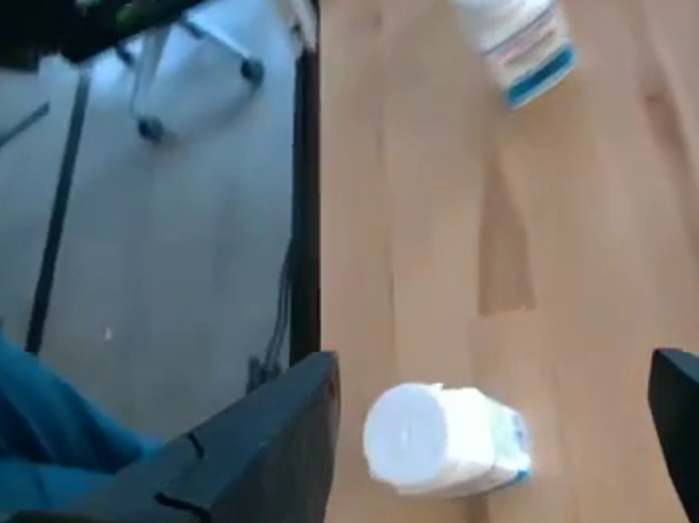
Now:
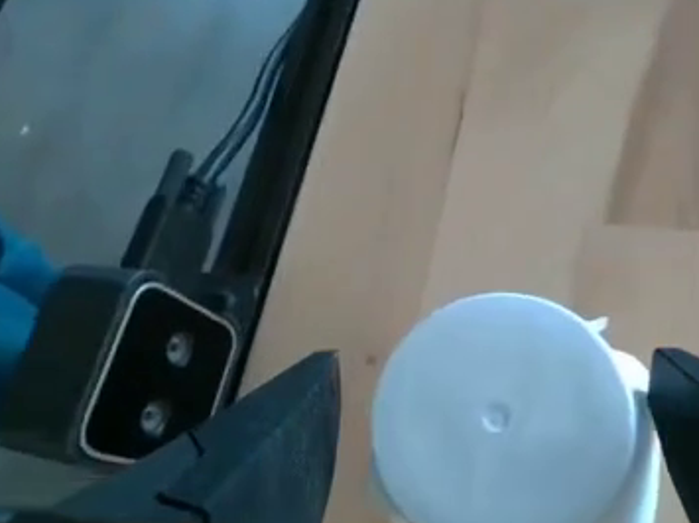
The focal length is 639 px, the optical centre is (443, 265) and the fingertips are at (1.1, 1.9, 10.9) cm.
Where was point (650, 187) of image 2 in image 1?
[498, 288]
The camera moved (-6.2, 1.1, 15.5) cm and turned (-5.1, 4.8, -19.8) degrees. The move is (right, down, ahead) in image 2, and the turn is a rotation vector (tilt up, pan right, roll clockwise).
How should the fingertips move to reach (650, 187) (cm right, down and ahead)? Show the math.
Match in image 1: (498, 288)
Lens distortion: small
With the camera's turn undone = (498, 288) rotated by (5.1, -4.8, 19.8) degrees = (444, 240)
Disparity in x = 444 - 650 = -206 px
Pixels from centre = 444 - 443 = 1 px
Depth = (focal length * move right - pixels from centre * move ahead) / disparity = (639 * (-6.2) - 1 * 15.5) / (-206) = (-3961.8 - 15.5) / (-206) = -3977.3 / (-206) = 19.3 cm
Right of the camera = (x - centre x) * depth / focal length = (650 - 443) * 19.3 / 639 = 6.3 cm
Down from the camera = (y - centre y) * depth / focal length = (187 - 265) * 19.3 / 639 = -2.4 cm
Offset = (right, down, depth) - fingertips = (6.3, -2.4, 19.3) - (1.1, 1.9, 10.9) = (5.2, -4.3, 8.4) cm
Between the fingers? no
